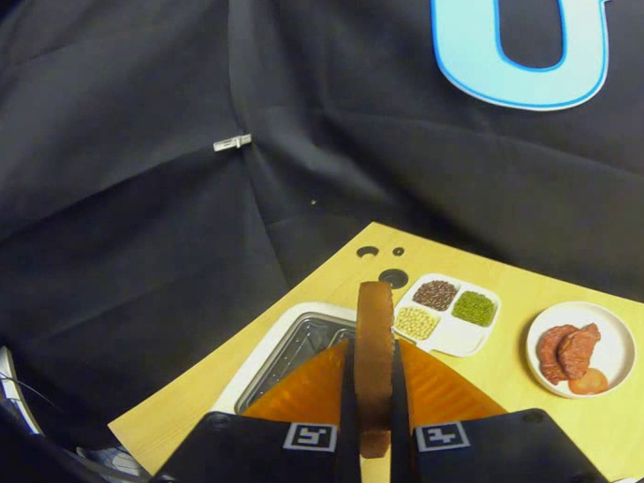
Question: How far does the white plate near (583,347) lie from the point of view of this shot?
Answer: ~29.4 cm

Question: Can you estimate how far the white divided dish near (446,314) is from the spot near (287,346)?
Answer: ~26.7 cm

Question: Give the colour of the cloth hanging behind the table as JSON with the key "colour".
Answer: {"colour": "black"}

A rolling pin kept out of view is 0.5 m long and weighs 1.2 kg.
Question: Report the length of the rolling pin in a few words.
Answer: 0.5 m long

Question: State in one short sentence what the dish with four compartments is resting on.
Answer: The dish with four compartments is on the wooden table.

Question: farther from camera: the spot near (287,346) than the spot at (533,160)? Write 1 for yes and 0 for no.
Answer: 0

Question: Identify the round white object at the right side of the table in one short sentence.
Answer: It is a white bowl holding pieces of food.

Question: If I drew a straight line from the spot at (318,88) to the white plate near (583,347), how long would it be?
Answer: ~75.4 cm

